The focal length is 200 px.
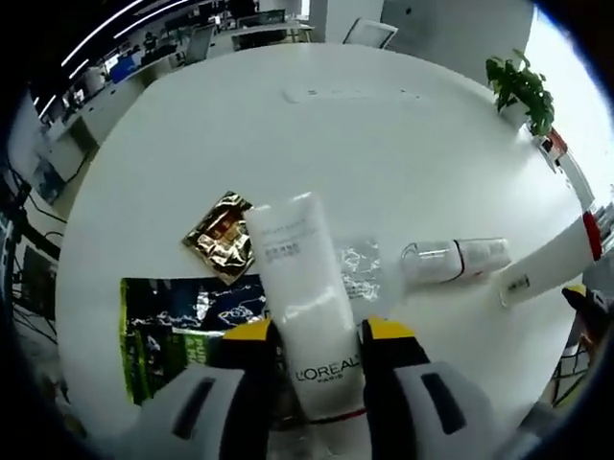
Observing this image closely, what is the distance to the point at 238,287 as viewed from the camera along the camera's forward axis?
0.435 ft

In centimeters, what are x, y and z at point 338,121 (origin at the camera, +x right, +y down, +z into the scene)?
(3.5, -14.0, 23.5)

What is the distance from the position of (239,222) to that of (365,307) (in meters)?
0.12

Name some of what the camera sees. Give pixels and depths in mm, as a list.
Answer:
- round white table (384, 163): 199 mm

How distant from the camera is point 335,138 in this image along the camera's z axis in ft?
0.71

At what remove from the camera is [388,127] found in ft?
0.77

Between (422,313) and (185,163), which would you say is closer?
(422,313)

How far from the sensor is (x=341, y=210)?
0.17 meters

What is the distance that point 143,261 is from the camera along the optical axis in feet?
0.45

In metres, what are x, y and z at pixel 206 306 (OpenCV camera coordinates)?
(-0.075, 0.055, 0.124)

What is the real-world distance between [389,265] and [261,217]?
100 millimetres

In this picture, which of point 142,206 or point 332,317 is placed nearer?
point 332,317

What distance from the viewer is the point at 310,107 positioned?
0.25 m

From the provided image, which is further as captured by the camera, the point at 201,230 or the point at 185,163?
the point at 185,163

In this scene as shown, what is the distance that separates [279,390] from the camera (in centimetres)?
9.7

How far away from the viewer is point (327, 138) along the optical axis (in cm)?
21.5

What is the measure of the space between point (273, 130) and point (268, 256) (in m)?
0.17

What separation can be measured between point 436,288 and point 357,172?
0.427 ft
